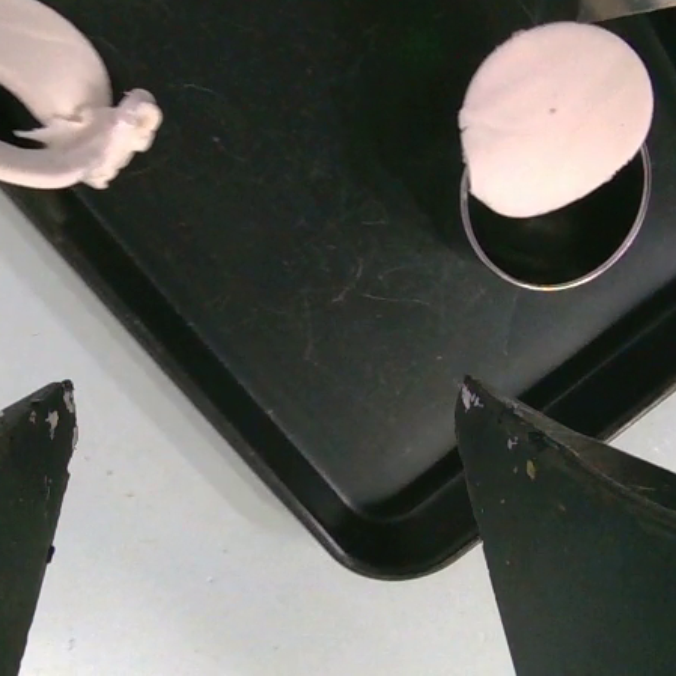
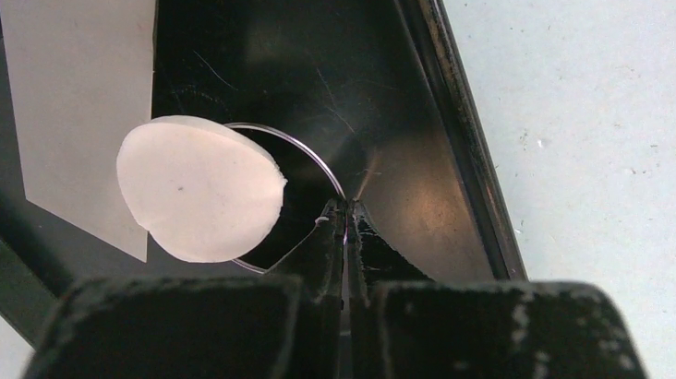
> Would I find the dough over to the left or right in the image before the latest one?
right
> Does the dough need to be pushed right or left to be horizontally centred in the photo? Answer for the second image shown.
right
